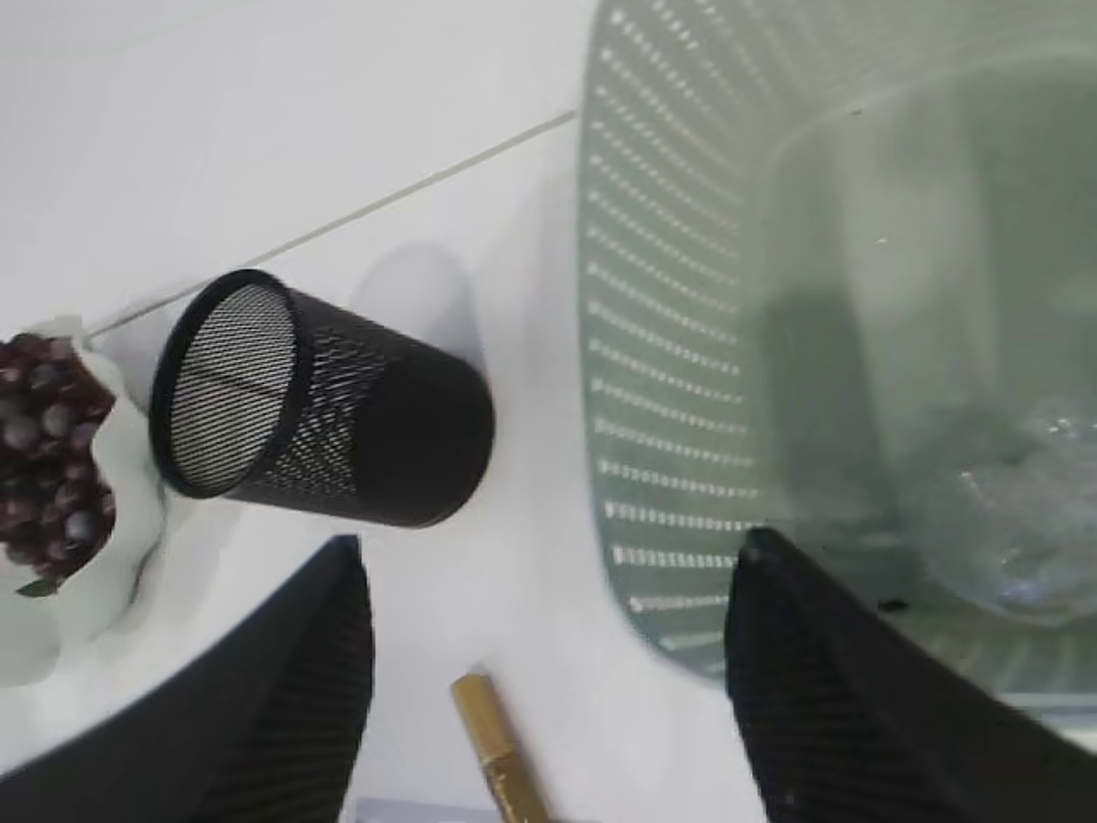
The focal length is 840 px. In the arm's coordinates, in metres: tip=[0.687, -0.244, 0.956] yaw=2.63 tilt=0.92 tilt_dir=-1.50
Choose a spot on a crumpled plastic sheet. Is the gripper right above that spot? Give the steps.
Crumpled plastic sheet: at (1013, 494)
Going straight down, the gripper lands at: (855, 596)
Offset right in the picture ≈ 0.045 m
Offset up in the picture ≈ 0.025 m
Picture right, in the arm's axes = (cos(yaw), sin(yaw)) = (cos(2.63), sin(2.63)) = (-0.872, 0.490)
Picture up, in the arm's axes = (-sin(yaw), cos(yaw)) = (-0.490, -0.872)
Move = offset right × picture right + offset up × picture up = 0.045 × (-0.872, 0.490) + 0.025 × (-0.490, -0.872) = (-0.051, 0.000) m
New position = tip + move = (0.687, -0.244) + (-0.051, 0.000) = (0.636, -0.244) m
Length of the move = √((-0.051)² + 0.000²) = 0.051 m
Lined up (within 0.02 m)? 0.051 ≥ 0.02, so no
